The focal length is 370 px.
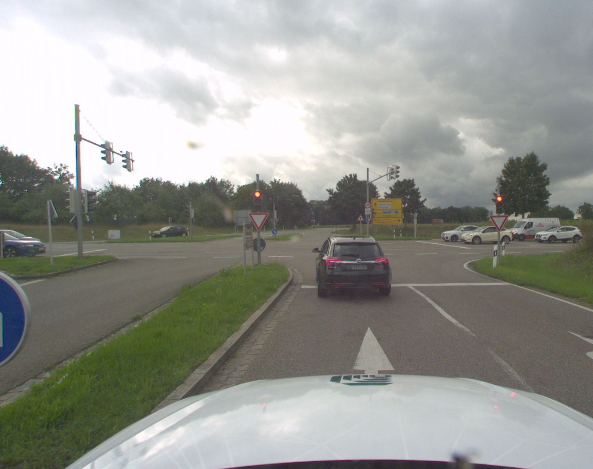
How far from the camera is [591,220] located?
173 feet

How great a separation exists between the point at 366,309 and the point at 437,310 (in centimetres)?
142

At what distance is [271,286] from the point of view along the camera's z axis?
9530mm

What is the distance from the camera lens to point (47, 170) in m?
71.6

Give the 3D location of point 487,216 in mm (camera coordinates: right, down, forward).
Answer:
(8679, -818, 15715)

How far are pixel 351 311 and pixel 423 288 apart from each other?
112 inches

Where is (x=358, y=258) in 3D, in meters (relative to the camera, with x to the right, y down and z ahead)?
(1.45, 0.53, 8.34)

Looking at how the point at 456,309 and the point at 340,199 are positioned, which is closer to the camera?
the point at 456,309

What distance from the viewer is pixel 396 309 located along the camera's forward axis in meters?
7.35

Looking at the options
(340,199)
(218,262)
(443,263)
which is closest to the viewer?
(443,263)

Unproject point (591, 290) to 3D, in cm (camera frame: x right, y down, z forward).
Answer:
(703, 134, 788)

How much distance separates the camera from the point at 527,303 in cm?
738

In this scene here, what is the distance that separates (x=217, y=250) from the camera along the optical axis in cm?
2711

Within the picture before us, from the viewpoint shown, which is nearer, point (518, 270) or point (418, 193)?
point (518, 270)

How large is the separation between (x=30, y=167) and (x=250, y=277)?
7070cm

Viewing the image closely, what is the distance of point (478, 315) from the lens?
6476 millimetres

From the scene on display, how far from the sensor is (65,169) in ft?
233

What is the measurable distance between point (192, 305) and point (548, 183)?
2005 inches

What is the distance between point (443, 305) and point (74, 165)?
19.1 metres

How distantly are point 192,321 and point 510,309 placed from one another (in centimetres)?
590

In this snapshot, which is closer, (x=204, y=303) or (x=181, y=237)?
(x=204, y=303)

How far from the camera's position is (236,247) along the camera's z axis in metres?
29.7

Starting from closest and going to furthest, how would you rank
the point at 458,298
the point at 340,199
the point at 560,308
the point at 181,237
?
the point at 560,308 < the point at 458,298 < the point at 181,237 < the point at 340,199
